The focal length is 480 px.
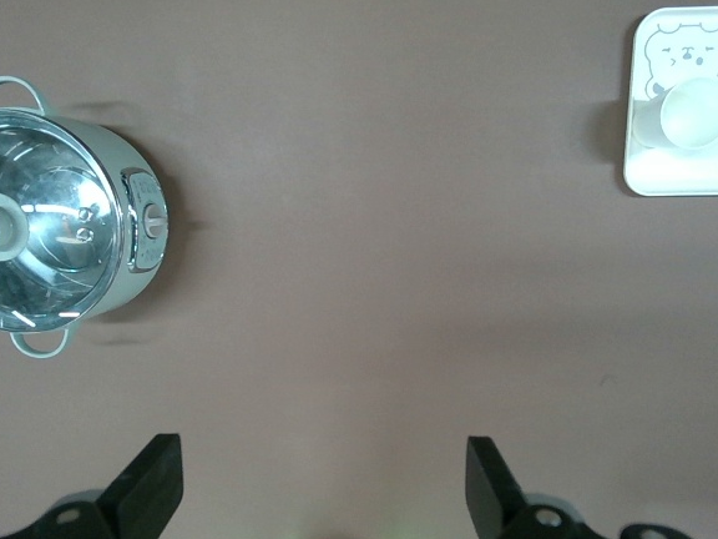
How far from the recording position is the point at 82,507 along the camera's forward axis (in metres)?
0.107

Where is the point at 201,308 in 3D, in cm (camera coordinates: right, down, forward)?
(-21.7, 5.4, 66.2)

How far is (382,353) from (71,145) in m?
0.444

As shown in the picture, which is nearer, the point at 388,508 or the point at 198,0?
the point at 198,0

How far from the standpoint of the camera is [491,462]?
12.9 cm

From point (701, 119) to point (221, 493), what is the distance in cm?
80.3

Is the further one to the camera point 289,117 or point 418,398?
point 418,398

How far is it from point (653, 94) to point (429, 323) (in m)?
0.401

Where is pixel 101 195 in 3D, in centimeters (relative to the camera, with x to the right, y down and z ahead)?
(-31.0, -8.9, 57.8)

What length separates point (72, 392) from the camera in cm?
68.6

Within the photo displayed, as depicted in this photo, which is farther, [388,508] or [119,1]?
[388,508]

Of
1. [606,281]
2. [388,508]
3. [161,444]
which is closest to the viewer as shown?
[161,444]

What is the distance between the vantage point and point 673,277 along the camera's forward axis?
63.8 cm

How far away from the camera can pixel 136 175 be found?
552 mm

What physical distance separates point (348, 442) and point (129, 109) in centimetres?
53.9

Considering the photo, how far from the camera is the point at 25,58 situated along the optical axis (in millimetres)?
617

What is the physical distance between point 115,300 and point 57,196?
0.487 ft

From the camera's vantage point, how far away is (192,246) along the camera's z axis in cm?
64.9

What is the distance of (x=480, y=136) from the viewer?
0.618m

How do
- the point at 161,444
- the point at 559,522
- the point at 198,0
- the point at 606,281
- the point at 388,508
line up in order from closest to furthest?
the point at 559,522 < the point at 161,444 < the point at 198,0 < the point at 606,281 < the point at 388,508

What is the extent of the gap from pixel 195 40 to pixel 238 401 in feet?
1.581

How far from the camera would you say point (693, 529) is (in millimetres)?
690

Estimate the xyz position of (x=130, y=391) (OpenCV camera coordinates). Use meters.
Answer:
(-0.329, 0.175, 0.683)
